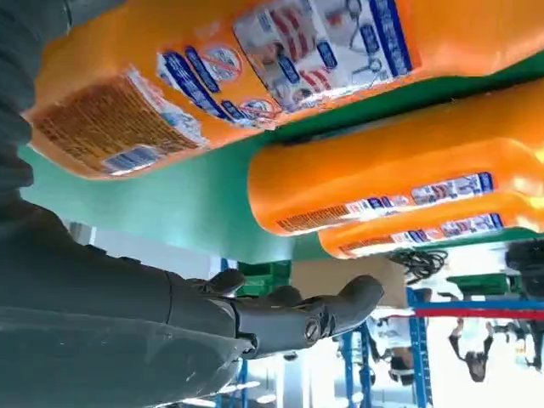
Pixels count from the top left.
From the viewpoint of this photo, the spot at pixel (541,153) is 21.6 cm away.
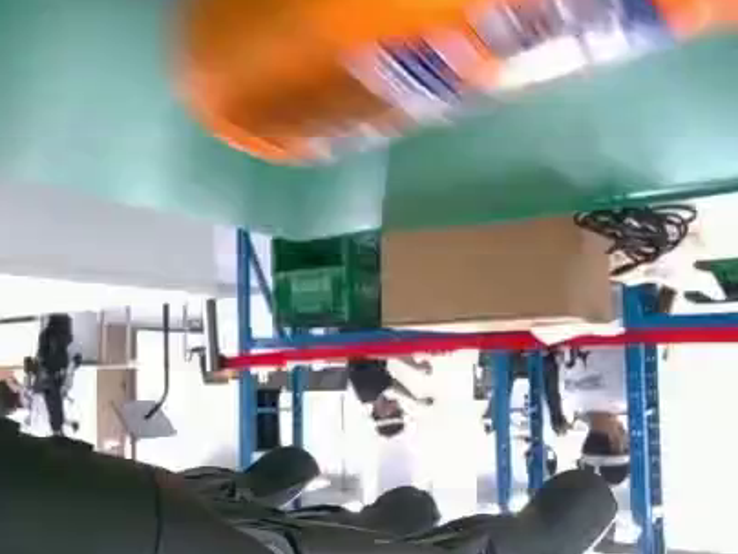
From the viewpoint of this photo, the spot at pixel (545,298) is 82.5 cm away.
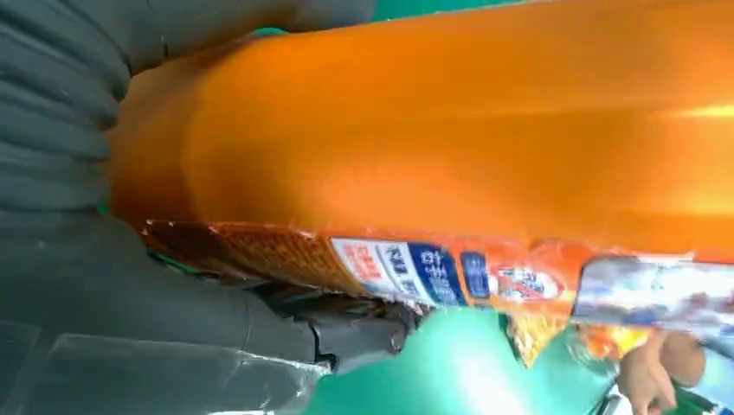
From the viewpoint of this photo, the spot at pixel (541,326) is 44.9 cm away.
